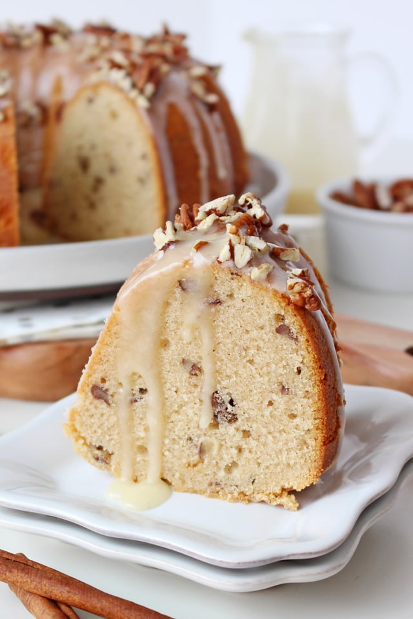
the pitcher handle at (x=386, y=100), width
Measure in inches. Digits only.
1.1
In this image, is the glass pitcher at (x=308, y=107) narrower than 8 inches? (yes/no)
Yes.
The bundt cake at (x=214, y=366): how wide? Measure in inches. Digits only.
3.5
How far would I have to move to get from the glass pitcher at (x=308, y=107) to the bundt cake at (x=214, y=366) in a straight line? Measure in inches. Digits only.
12.1
